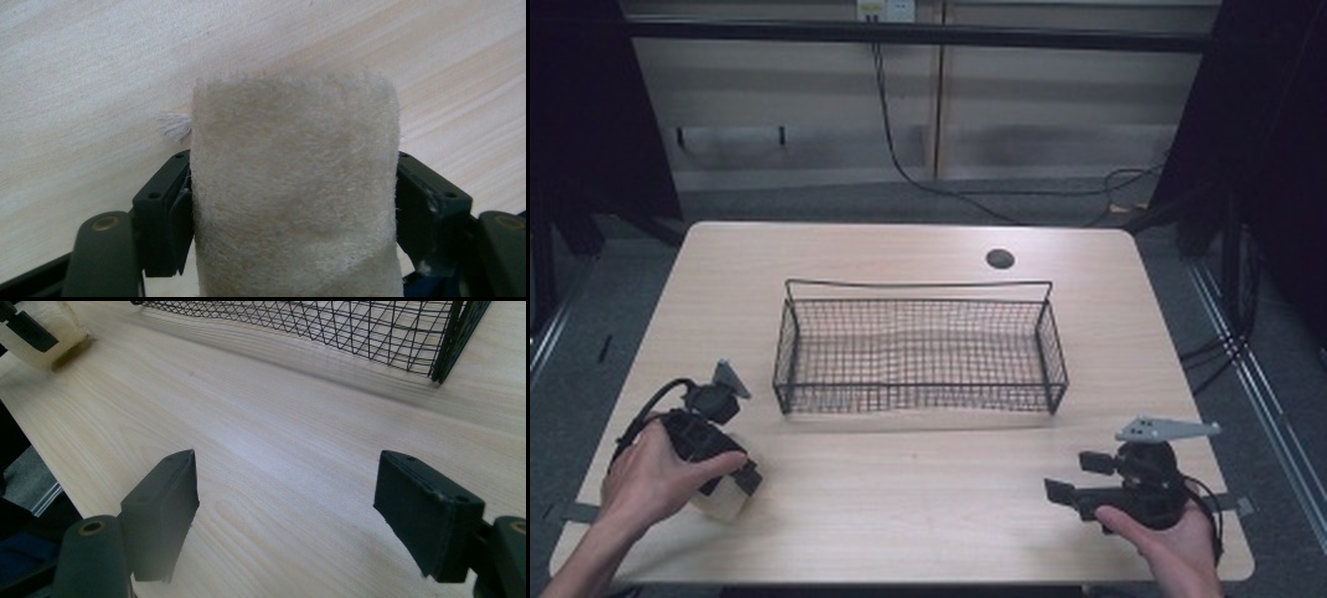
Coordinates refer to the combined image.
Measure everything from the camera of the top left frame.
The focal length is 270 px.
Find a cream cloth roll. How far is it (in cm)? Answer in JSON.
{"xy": [294, 186], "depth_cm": 6.4}
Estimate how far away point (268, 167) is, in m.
0.064
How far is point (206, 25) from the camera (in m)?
0.108
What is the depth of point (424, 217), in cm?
7.2
